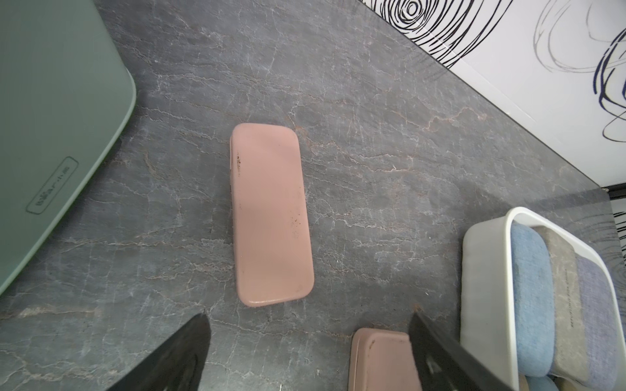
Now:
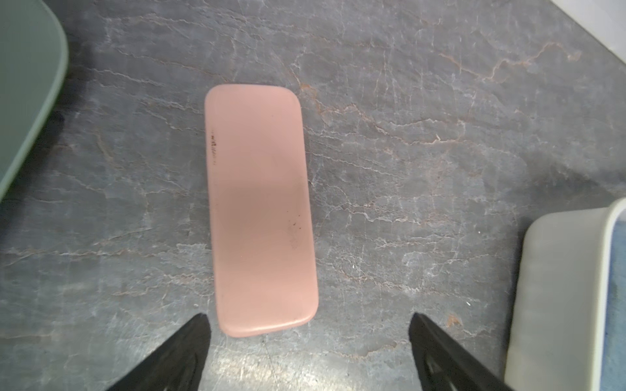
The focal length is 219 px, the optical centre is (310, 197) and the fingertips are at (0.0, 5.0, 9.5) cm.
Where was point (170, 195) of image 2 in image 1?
[198, 201]
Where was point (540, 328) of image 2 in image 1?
[478, 306]
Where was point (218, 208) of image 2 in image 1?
[241, 207]
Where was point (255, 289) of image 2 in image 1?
[267, 268]
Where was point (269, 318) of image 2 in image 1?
[278, 292]
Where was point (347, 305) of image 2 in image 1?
[334, 292]
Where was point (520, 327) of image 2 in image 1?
[466, 310]
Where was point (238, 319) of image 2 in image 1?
[254, 292]
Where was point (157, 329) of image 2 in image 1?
[182, 308]
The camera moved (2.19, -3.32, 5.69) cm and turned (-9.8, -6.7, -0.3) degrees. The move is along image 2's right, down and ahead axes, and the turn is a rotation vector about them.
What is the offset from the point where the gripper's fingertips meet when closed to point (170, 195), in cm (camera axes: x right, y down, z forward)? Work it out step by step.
In image 1: (198, 201)
Lens distortion: small
Corrected for the turn = (198, 201) rotated by (9.8, 6.7, 0.3) degrees = (228, 163)
Parallax in x = 228 - 170 = 58 px
Pixels from centre = 228 - 310 = -82 px
Depth = (focal length * move right - pixels from centre * move ahead) / parallax = (219 * 2.19 - (-82) * 5.69) / 58 = (479.61 - (-466.58)) / 58 = 946.19 / 58 = 16.3 cm
Right of the camera = (x - centre x) * depth / focal length = (170 - 310) * 16.3 / 219 = -10.4 cm
Down from the camera = (y - centre y) * depth / focal length = (195 - 197) * 16.3 / 219 = -0.1 cm
From the fingertips = (right, down, depth) - fingertips = (-10.4, -0.1, 16.3) - (0.0, 5.0, 9.5) = (-10.4, -5.1, 6.8) cm
Between the fingers? no
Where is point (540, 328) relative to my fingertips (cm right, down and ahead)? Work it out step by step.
In image 1: (478, 306)
Lens distortion: small
Corrected for the turn = (478, 306) rotated by (9.8, 6.7, 0.3) degrees = (508, 272)
Parallax in y = 272 - 328 = -56 px
Pixels from centre = 272 - 197 = 75 px
Depth = (focal length * move down - pixels from centre * move ahead) / parallax = (219 * (-3.32) - 75 * 5.69) / (-56) = (-727.08 - 426.75) / (-56) = -1153.83 / (-56) = 20.6 cm
Right of the camera ≈ 21.7 cm
Down from the camera ≈ 11.6 cm
From the fingertips = (right, down, depth) - fingertips = (21.7, 11.6, 20.6) - (0.0, 5.0, 9.5) = (21.7, 6.6, 11.1) cm
Between the fingers? no
